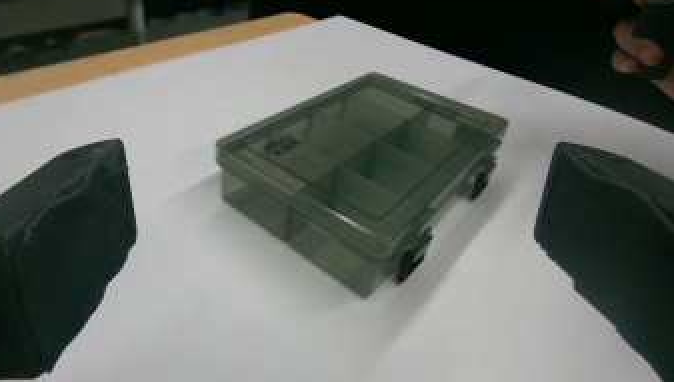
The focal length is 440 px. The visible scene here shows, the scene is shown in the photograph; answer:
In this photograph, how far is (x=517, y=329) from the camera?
262 mm

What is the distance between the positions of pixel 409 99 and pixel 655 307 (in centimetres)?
33.4

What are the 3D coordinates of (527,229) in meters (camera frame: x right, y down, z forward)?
(0.143, 0.028, 0.340)

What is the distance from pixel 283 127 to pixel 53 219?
26.8 centimetres

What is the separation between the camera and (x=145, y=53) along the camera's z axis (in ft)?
1.72

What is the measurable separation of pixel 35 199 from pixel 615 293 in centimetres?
9.6

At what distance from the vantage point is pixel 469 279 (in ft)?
0.94

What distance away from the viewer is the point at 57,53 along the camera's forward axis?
1735 millimetres

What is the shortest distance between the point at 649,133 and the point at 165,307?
22.14 inches

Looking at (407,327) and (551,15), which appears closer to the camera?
(407,327)

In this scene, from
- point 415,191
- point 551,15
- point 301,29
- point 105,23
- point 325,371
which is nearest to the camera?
point 325,371

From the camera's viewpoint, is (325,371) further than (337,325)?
No

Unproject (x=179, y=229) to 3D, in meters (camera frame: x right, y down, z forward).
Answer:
(-0.103, 0.025, 0.276)

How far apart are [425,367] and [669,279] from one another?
0.593 feet

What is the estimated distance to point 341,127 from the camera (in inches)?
13.38

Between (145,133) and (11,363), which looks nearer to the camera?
(11,363)

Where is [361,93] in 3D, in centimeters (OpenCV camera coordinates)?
(2.1, -9.0, 40.0)

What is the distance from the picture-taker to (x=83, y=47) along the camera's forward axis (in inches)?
71.04

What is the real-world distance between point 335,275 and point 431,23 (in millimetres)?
839

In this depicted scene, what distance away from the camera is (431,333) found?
9.77 inches

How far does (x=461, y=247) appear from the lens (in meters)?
0.31

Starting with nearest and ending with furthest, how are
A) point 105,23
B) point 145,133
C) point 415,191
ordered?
point 415,191, point 145,133, point 105,23

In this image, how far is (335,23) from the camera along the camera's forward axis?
68.8 centimetres
